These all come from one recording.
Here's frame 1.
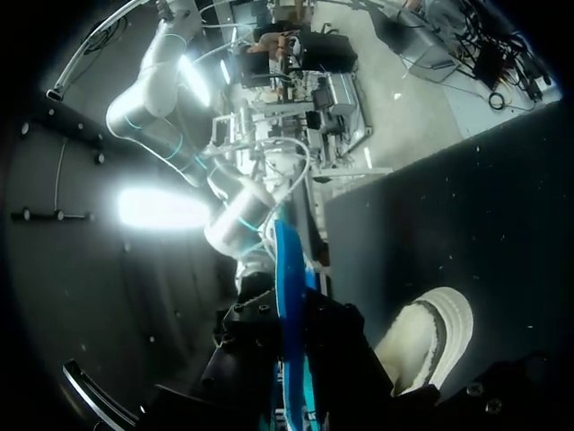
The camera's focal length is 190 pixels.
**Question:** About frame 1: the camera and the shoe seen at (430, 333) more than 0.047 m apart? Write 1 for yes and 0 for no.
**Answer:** 1

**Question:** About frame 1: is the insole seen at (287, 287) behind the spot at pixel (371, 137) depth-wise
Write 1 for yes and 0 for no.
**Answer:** 0

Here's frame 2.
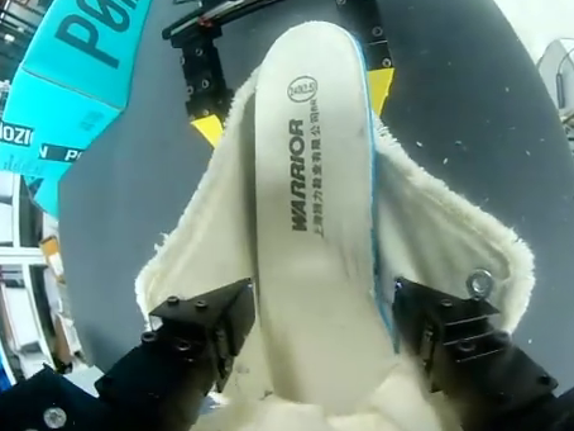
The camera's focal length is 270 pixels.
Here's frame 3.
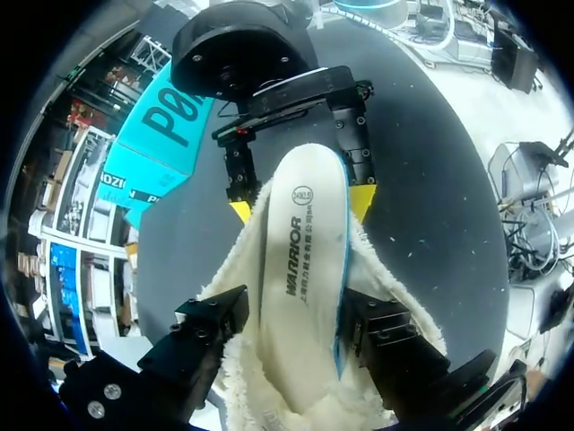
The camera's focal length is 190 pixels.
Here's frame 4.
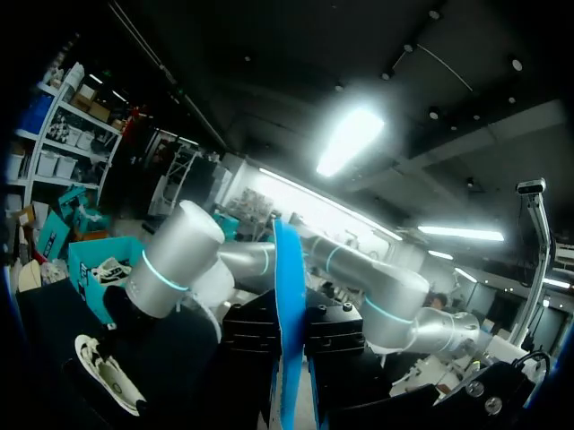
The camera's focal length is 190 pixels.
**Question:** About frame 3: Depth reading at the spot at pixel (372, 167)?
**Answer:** I'd say 0.10 m.

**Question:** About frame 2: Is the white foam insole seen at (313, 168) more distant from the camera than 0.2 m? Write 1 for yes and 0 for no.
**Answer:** 0

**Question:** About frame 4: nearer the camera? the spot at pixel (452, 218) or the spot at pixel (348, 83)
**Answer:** The spot at pixel (348, 83).

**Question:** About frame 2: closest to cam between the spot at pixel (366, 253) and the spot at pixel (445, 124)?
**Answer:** The spot at pixel (366, 253) is in front.

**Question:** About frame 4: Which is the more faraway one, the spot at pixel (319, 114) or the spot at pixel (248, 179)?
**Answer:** I'd go with the spot at pixel (248, 179).

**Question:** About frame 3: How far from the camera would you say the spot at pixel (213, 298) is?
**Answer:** Roughly 0.09 m from the viewpoint.

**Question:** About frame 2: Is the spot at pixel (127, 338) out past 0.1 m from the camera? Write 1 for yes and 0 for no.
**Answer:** 1

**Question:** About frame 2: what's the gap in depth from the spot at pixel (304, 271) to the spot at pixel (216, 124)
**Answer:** Looks like 0.03 m.

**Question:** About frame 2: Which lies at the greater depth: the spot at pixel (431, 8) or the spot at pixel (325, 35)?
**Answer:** The spot at pixel (431, 8).

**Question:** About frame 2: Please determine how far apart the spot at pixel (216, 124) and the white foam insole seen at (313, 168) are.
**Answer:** Looks like 0.07 m.

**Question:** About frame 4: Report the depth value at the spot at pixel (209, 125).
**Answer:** 4.33 m.

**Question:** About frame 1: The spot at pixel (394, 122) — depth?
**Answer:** 1.11 m.

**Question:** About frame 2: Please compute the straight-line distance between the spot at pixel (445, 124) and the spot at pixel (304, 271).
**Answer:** About 0.12 m apart.

